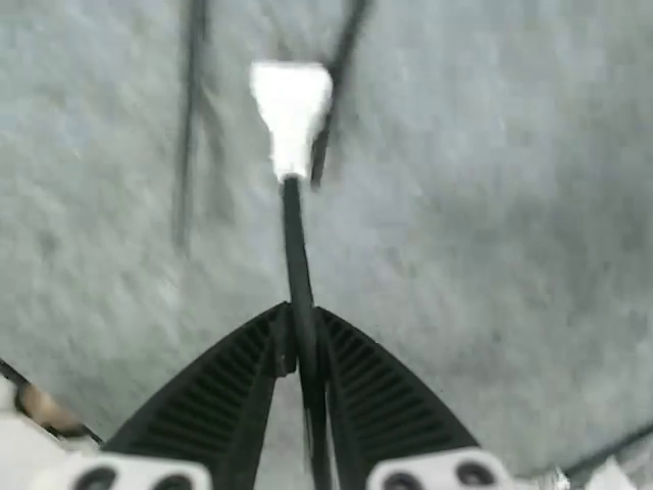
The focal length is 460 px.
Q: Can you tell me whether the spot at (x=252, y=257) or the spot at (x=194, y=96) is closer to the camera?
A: The spot at (x=194, y=96).
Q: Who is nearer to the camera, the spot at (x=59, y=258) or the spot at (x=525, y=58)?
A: The spot at (x=525, y=58).
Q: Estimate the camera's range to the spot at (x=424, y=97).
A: 17.2 centimetres.
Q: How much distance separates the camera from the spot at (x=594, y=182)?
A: 18.8 centimetres.
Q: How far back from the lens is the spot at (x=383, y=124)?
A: 17.6 centimetres.
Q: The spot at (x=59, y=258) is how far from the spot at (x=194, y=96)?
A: 9.3 centimetres.
